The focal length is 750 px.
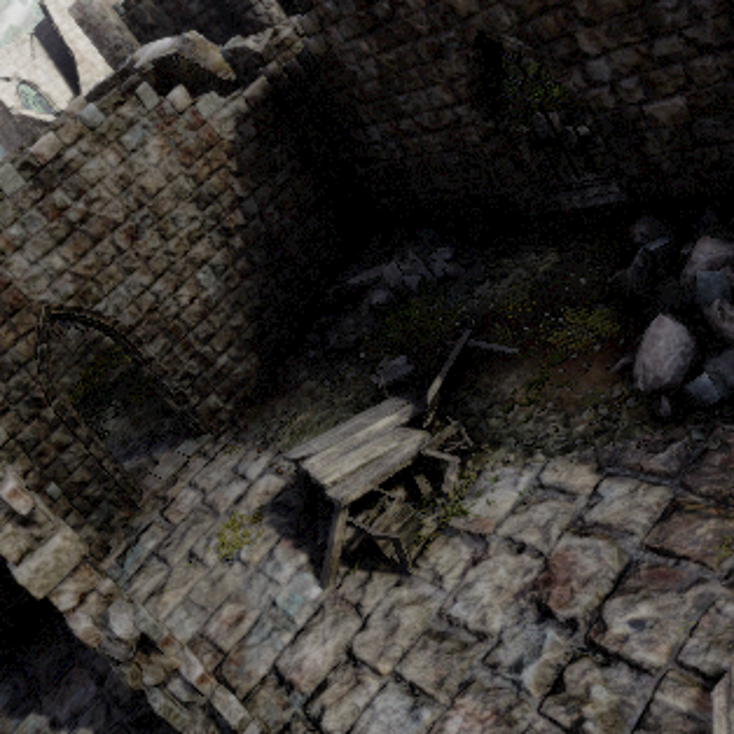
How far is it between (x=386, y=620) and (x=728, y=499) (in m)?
3.90

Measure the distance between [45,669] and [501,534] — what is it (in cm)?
802

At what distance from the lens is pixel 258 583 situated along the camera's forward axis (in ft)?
36.3

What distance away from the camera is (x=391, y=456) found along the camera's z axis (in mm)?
10742

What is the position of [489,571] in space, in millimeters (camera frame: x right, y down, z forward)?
(1313, 2288, 9064)

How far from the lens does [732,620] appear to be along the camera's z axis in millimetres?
7266

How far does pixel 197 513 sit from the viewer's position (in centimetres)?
1325

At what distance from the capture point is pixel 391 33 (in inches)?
482

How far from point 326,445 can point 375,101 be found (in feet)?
22.0

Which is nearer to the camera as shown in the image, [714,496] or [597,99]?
[714,496]

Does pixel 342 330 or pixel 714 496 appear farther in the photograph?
pixel 342 330

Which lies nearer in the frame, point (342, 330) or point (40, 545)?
point (40, 545)

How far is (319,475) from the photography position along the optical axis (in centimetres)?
1047

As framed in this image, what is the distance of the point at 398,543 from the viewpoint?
9495mm

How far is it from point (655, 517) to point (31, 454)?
10025 mm

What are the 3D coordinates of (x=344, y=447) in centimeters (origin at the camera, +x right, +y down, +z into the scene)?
(-40, 113, 1104)

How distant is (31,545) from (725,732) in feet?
22.3

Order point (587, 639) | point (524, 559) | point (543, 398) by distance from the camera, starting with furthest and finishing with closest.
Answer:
point (543, 398) → point (524, 559) → point (587, 639)

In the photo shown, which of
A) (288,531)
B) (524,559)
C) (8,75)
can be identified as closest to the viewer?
(524,559)

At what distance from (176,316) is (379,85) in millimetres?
5833

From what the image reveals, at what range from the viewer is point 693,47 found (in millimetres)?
9581

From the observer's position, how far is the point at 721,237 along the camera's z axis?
10426 millimetres

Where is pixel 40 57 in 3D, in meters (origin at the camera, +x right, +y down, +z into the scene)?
(-16.00, -15.23, 33.63)
